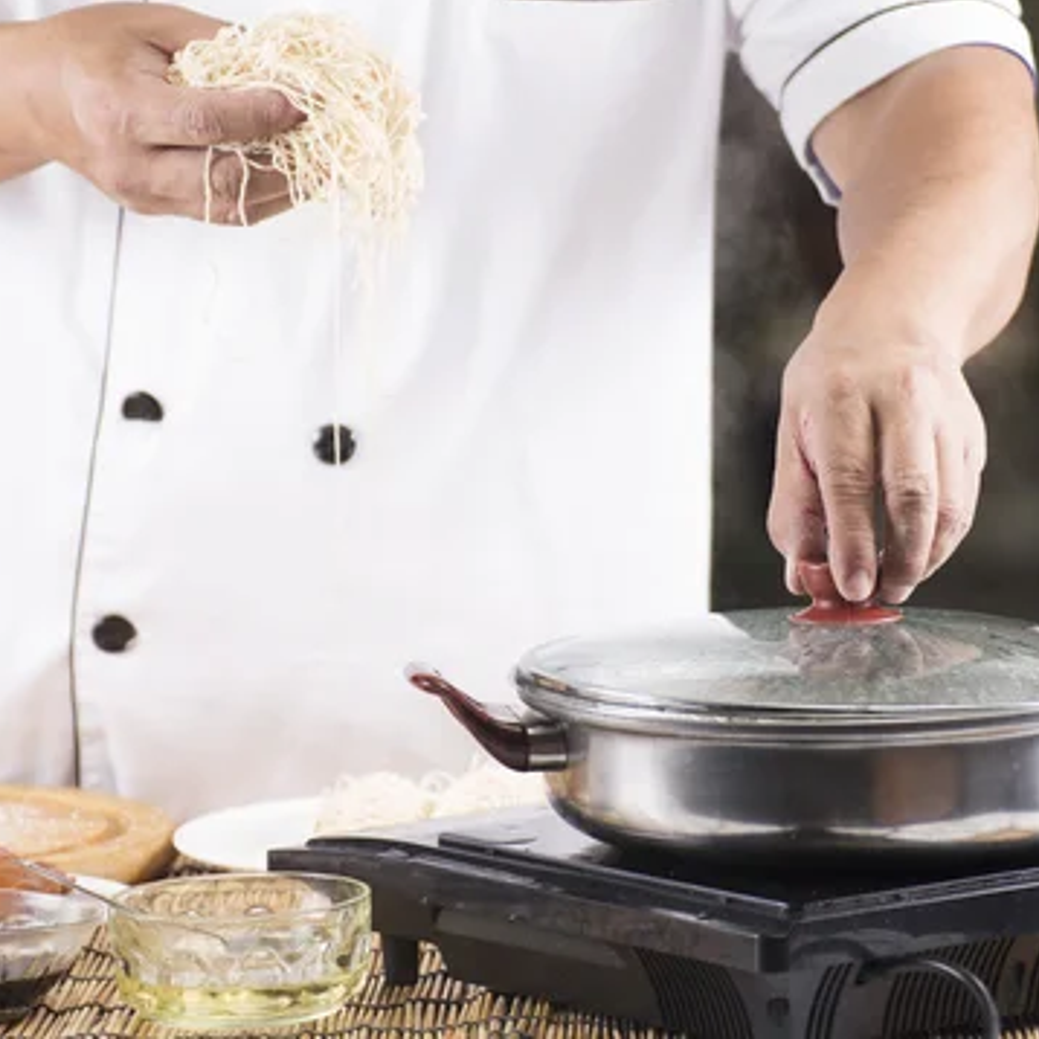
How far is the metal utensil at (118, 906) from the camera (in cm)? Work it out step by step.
Endpoints: (13, 861), (224, 947)
Physical span ≈ 9.7 cm
Span in the image = √((224 - 13)² + (947 - 861)²) = 228 px
Focal length ≈ 4670 px
Distance from the camera = focal length · physical span / span in the image = 4670 · 9.7 / 228 = 198.7 cm
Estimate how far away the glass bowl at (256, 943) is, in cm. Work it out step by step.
Endpoints: (113, 953), (372, 944)
Physical span ≈ 10.4 cm
Span in the image = √((372 - 113)² + (953 - 944)²) = 259 px
Distance from the camera = focal length · physical span / span in the image = 4670 · 10.4 / 259 = 187.5 cm
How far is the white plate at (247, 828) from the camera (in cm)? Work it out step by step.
Endpoints: (172, 841), (318, 819)
Physical span ≈ 7.0 cm
Span in the image = √((318 - 172)² + (841 - 819)²) = 148 px
Distance from the camera = focal length · physical span / span in the image = 4670 · 7.0 / 148 = 220.9 cm
